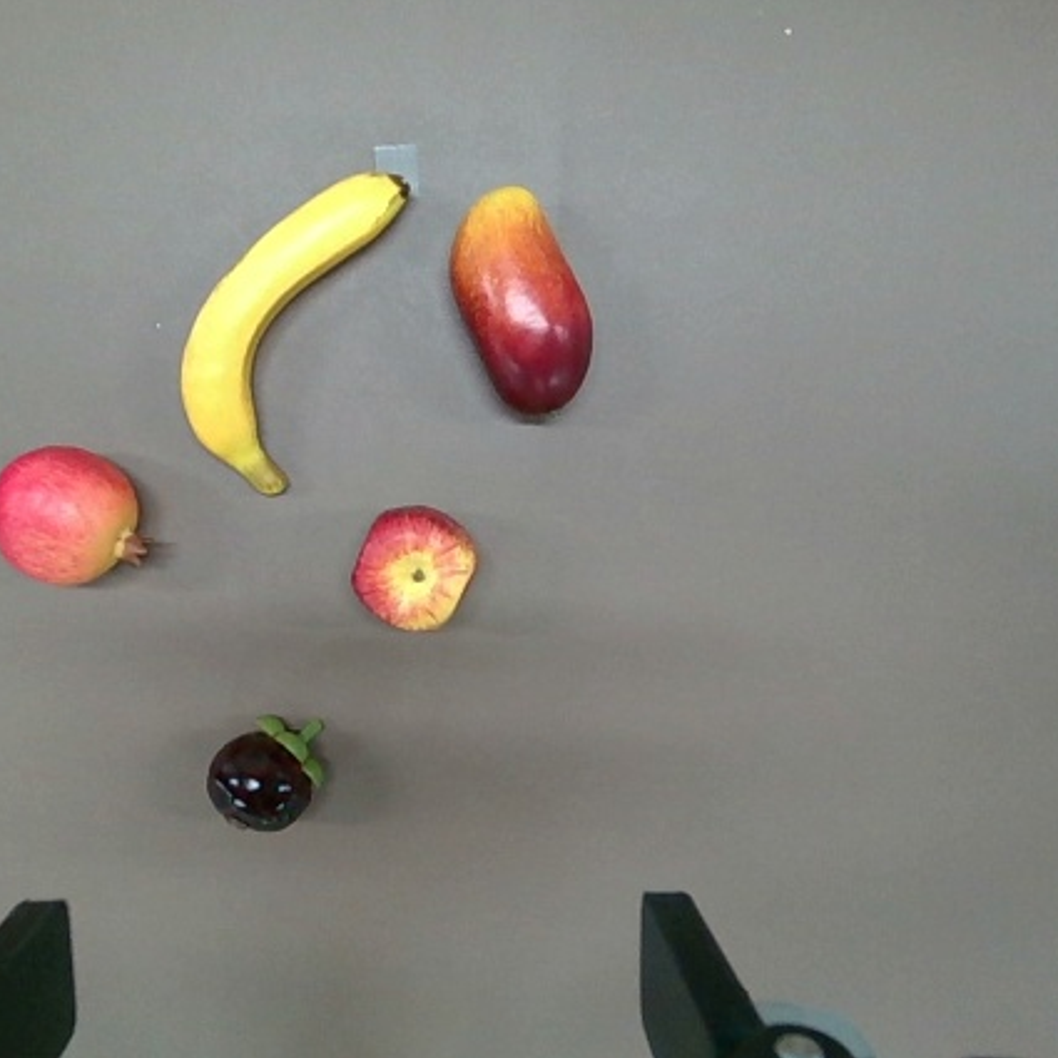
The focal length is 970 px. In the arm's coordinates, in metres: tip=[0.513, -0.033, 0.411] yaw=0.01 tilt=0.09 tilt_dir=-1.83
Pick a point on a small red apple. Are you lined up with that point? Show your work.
Small red apple: at (419, 553)
Spot straight below the gripper: (420, 554)
Error right in the image ≈ 0.000 m
Error up in the image ≈ 0.000 m
Image right, in the arm's axes = (cos(yaw), sin(yaw)) = (cos(0.01), sin(0.01)) = (1.000, 0.010)
Image up, in the arm's axes = (-sin(yaw), cos(yaw)) = (-0.010, 1.000)
Move = error right × image right + error up × image up = 0.000 × (1.000, 0.010) + 0.000 × (-0.010, 1.000) = (0.000, 0.000) m
Goal = tip + move = (0.513, -0.033) + (0.000, 0.000) = (0.513, -0.033) m
Length of the move = √(0.000² + 0.000²) = 0.000 m
Lined up (within 0.02 m)? 0.000 < 0.02, so yes
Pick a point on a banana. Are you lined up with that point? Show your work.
Banana: at (347, 217)
Spot straight below the gripper: (420, 554)
Error right in the image ≈ -0.035 m
Error up in the image ≈ 0.178 m
Image right, in the arm's axes = (cos(yaw), sin(yaw)) = (cos(0.01), sin(0.01)) = (1.000, 0.010)
Image up, in the arm's axes = (-sin(yaw), cos(yaw)) = (-0.010, 1.000)
Move = error right × image right + error up × image up = -0.035 × (1.000, 0.010) + 0.178 × (-0.010, 1.000) = (-0.037, 0.178) m
Goal = tip + move = (0.513, -0.033) + (-0.037, 0.178) = (0.476, 0.145) m
Length of the move = √((-0.037)² + 0.178²) = 0.182 m
Lined up (within 0.02 m)? 0.182 ≥ 0.02, so no
